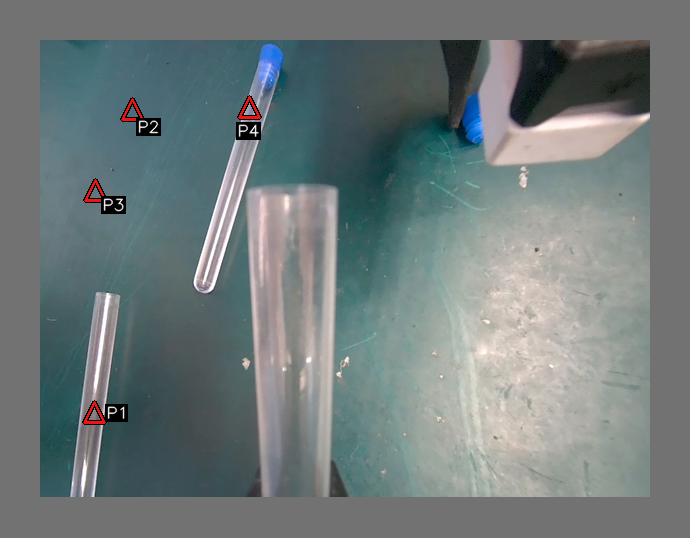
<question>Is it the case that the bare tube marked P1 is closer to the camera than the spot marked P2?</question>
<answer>yes</answer>
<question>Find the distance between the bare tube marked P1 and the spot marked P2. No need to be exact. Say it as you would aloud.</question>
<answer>twenty-one centimetres</answer>
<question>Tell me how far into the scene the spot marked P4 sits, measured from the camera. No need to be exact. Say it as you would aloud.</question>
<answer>twenty-one centimetres</answer>
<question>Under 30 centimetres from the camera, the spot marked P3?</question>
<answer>yes</answer>
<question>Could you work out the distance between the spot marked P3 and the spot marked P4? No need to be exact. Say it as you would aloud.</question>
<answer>thirteen centimetres</answer>
